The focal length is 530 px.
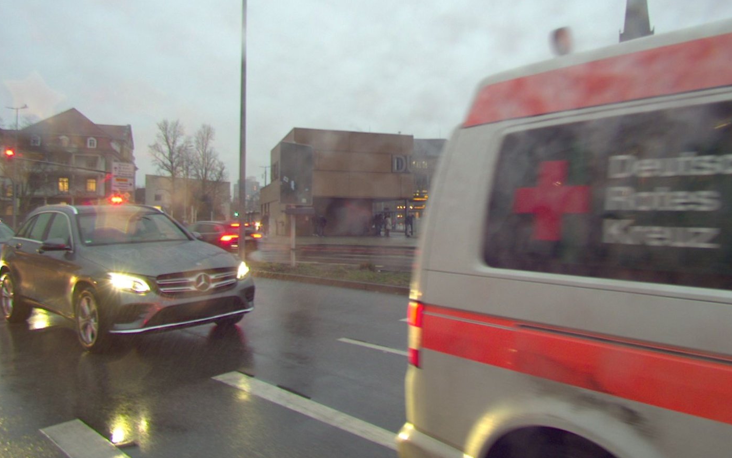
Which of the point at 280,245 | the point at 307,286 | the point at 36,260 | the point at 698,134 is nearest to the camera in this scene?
the point at 698,134

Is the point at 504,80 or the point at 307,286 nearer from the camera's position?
the point at 504,80

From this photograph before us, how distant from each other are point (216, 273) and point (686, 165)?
552 centimetres

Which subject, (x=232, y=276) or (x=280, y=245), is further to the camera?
(x=280, y=245)

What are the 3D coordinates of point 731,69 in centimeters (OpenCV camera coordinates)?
(109, -46, 150)

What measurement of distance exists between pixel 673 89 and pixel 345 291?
28.8 ft

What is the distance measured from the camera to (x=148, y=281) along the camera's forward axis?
18.7 feet

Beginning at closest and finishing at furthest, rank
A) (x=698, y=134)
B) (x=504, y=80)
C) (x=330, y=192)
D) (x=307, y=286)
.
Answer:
(x=698, y=134), (x=504, y=80), (x=307, y=286), (x=330, y=192)

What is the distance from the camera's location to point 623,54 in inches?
69.9

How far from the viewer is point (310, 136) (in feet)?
122

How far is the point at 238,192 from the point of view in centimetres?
1539

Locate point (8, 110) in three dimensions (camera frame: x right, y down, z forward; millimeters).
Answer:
(-36472, -11749, 54955)

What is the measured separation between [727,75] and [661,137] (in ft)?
1.03

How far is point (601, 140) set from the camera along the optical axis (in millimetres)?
1556

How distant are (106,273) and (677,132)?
5.61 meters

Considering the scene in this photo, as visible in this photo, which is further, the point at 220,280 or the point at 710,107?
the point at 220,280

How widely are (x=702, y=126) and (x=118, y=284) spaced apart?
5664mm

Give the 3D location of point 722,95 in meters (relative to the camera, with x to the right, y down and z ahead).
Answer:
(1.06, -0.38, 1.50)

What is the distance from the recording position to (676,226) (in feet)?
4.72

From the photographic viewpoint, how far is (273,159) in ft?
155

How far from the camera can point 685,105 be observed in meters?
1.56

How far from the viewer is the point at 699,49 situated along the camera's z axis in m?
1.58

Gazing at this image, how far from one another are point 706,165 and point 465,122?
40.9 inches
